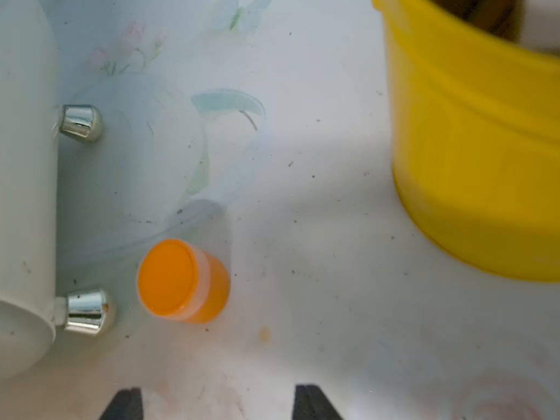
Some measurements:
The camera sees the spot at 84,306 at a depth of seven inches.
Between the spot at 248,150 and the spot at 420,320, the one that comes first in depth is the spot at 420,320.
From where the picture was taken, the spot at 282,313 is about seven inches away.
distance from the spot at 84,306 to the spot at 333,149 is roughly six inches
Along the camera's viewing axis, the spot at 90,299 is seven inches out.
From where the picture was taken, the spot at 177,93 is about nine inches away.
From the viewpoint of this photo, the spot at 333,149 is eight inches away.
